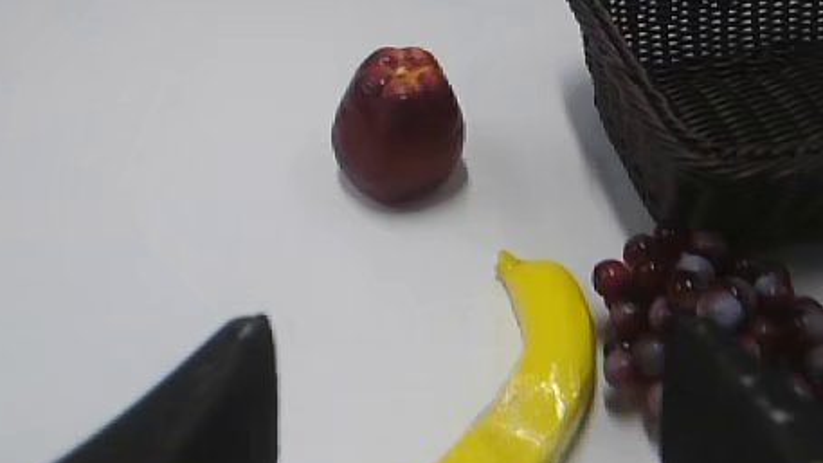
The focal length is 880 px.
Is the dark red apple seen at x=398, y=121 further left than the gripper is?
Yes
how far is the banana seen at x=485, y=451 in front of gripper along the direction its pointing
Close to 19.7 centimetres.
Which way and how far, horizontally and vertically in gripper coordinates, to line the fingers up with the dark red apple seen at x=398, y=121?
It's 3.3 centimetres to the left and 7.6 centimetres down in the gripper's frame.
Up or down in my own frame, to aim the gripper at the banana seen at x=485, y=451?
To aim directly at the banana seen at x=485, y=451, the end effector must shift, in its own frame, down.
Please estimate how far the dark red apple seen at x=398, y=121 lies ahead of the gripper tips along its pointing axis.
About 33.2 centimetres.
